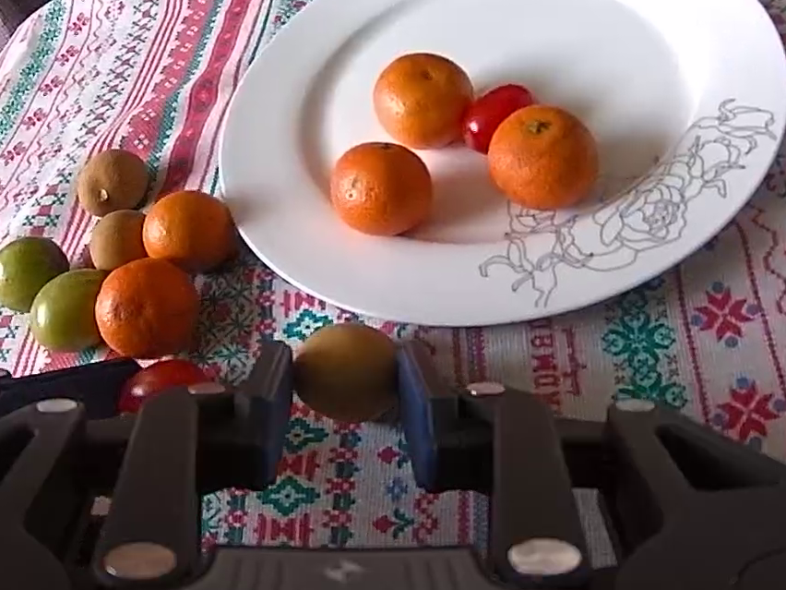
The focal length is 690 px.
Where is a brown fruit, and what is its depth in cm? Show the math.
Position in the image: (345, 369)
Endpoints: (345, 322), (345, 422)
Apparent size = 422 - 322 = 100 px
Physical size ~ 2.2 cm
Depth = focal length * physical size / apparent size = 690 * 2.2 / 100 = 15.2 cm
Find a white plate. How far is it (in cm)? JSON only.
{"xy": [582, 19], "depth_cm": 25.2}
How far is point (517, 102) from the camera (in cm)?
21.1
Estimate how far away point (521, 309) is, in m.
0.170
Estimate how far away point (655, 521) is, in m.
0.063
